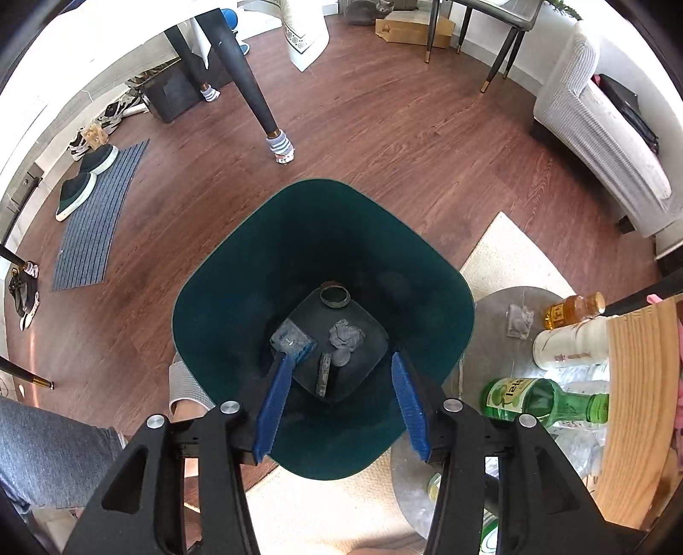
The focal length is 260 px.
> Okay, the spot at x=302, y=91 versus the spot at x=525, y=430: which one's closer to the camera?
The spot at x=525, y=430
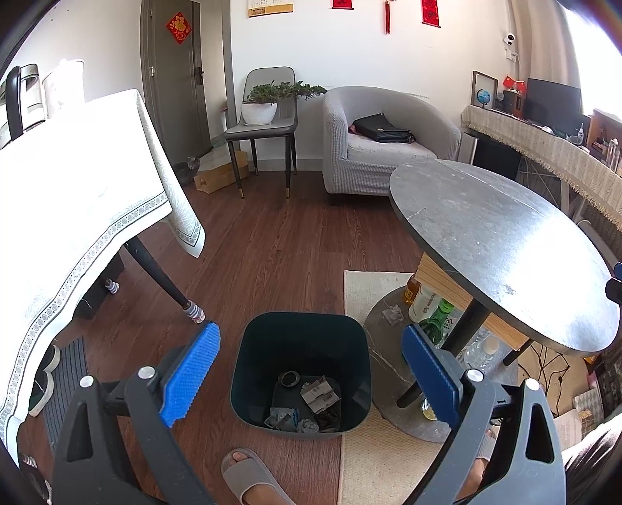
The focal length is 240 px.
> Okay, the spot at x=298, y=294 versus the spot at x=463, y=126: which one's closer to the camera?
The spot at x=298, y=294
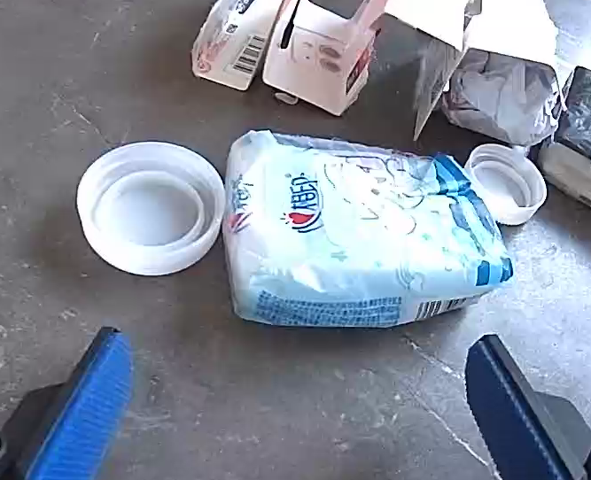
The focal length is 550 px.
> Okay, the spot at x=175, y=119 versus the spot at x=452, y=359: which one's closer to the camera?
The spot at x=452, y=359
